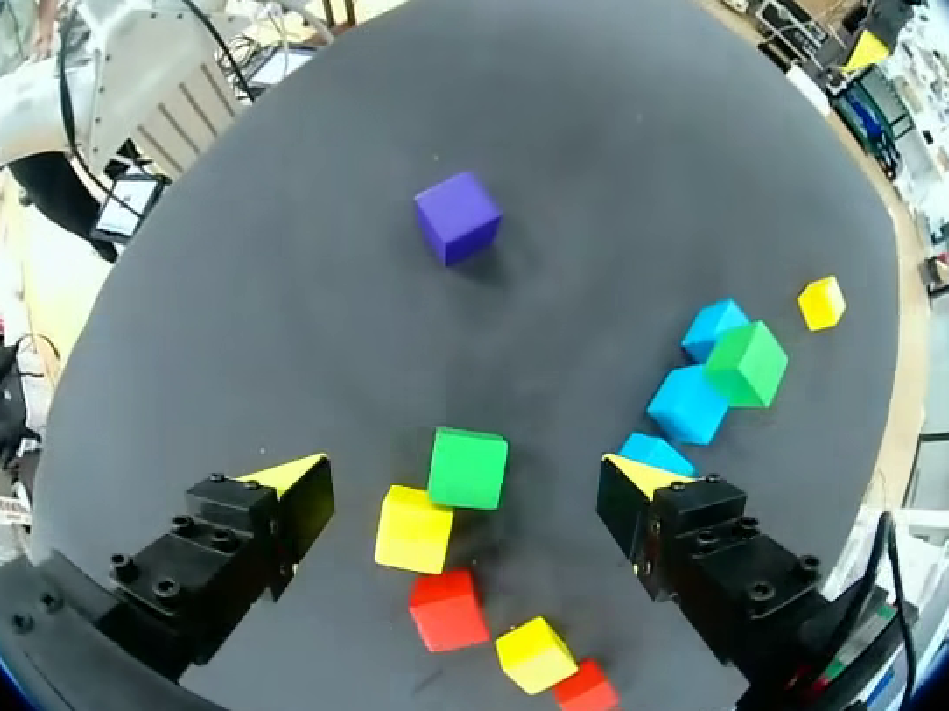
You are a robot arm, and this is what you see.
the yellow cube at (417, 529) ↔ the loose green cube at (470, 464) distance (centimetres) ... 3.6
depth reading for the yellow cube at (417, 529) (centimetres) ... 13.4
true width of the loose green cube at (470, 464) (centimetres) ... 3.0
